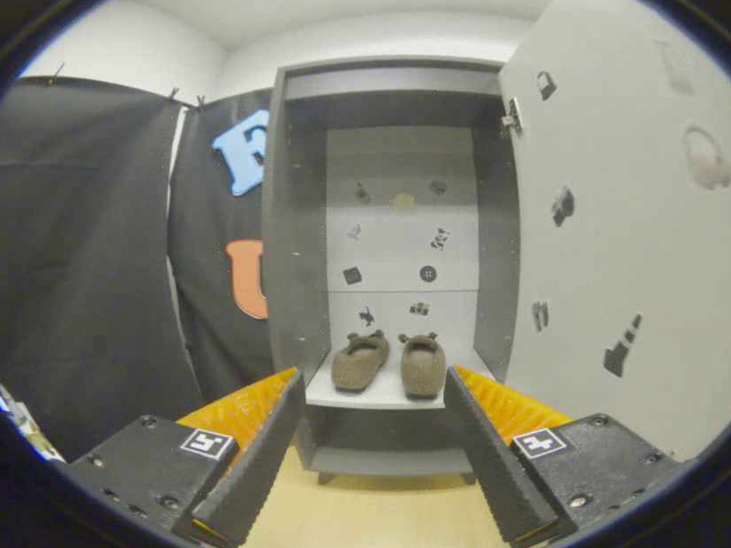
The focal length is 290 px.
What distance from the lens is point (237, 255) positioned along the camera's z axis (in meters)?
0.969

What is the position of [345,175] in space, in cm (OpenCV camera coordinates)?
(-4.7, -26.5, 64.0)

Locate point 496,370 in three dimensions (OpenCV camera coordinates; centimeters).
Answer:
(24.0, 20.4, 46.6)

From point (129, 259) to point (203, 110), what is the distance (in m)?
0.855

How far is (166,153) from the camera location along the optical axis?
92.3 cm

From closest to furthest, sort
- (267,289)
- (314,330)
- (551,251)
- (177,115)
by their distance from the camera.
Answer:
(551,251)
(267,289)
(314,330)
(177,115)

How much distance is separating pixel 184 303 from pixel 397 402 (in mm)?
977

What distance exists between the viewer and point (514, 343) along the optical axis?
40.0 cm

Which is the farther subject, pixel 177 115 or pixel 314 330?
pixel 177 115

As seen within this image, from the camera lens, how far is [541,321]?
317 millimetres

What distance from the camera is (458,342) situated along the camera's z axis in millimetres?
647

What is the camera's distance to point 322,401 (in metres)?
0.442

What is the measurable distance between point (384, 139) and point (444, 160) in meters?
0.153

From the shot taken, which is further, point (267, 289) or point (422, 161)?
point (422, 161)

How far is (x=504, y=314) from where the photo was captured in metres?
0.458

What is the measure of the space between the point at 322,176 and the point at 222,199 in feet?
1.967

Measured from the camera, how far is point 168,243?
0.990 metres

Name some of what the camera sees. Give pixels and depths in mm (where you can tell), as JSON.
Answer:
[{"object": "low white shelf", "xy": [361, 396], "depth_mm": 450}, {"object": "white back panel", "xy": [403, 165], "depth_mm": 626}, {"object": "matching marker", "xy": [539, 443]}, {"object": "square printed marker", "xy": [207, 444], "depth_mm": 68}, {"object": "shoe cabinet door", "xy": [635, 231]}]
